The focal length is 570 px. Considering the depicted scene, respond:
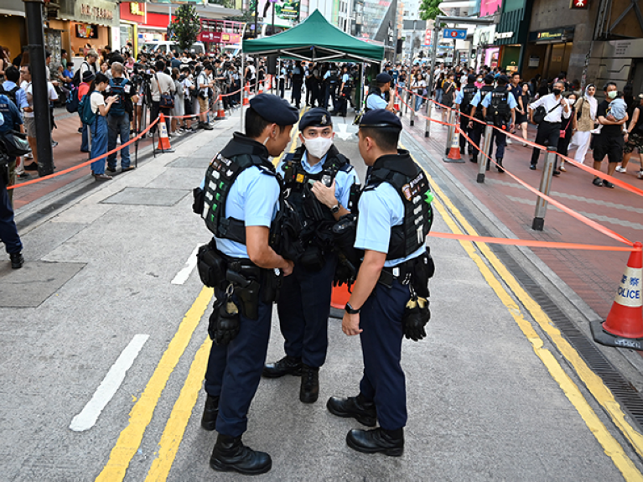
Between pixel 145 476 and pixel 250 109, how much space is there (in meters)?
2.16

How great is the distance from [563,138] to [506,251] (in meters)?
7.40

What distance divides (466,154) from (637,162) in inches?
200

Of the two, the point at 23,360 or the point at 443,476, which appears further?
the point at 23,360

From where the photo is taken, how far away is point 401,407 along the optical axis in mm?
3408

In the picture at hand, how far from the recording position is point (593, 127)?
13275 mm

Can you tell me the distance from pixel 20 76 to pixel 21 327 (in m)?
8.48

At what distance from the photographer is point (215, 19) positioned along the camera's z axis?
7727cm

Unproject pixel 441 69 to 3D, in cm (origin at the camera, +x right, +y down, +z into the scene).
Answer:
(747, -1074, 3591)

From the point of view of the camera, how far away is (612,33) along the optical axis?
21.6 meters

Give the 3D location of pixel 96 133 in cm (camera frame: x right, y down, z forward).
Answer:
(-427, -204, 1063)

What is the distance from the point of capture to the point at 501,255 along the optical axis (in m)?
7.58

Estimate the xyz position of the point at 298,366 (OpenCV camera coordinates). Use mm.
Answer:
(-174, 955, 4321)

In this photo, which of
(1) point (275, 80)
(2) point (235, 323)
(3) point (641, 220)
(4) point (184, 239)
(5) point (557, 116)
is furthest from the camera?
(1) point (275, 80)

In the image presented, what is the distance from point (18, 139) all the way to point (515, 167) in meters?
11.4

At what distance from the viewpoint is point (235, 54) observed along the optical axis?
4991 cm

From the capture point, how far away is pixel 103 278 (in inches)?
237

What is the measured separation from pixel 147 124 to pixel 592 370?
49.8ft

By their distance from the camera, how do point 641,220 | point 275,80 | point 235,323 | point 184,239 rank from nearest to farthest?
point 235,323, point 184,239, point 641,220, point 275,80

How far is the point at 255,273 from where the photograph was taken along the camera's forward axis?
3.12 m

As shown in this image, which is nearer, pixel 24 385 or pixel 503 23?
pixel 24 385

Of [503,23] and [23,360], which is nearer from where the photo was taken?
[23,360]

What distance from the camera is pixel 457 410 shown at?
4.03 metres
